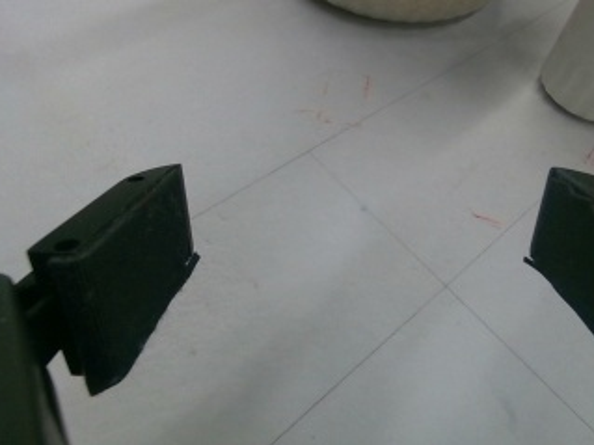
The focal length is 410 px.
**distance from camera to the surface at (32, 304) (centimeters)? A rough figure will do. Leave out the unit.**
7

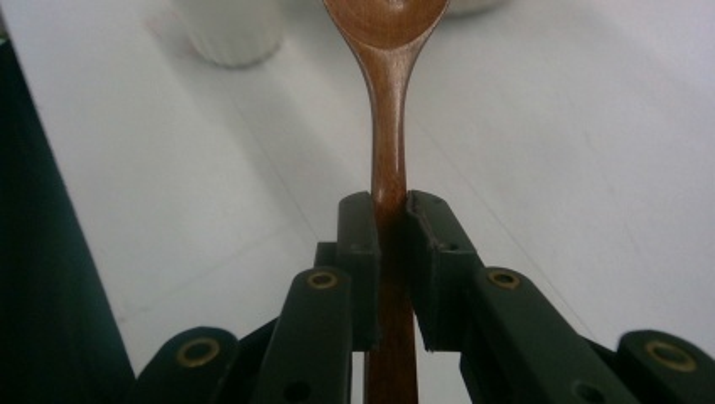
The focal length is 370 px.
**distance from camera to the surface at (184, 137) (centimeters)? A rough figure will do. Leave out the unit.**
23

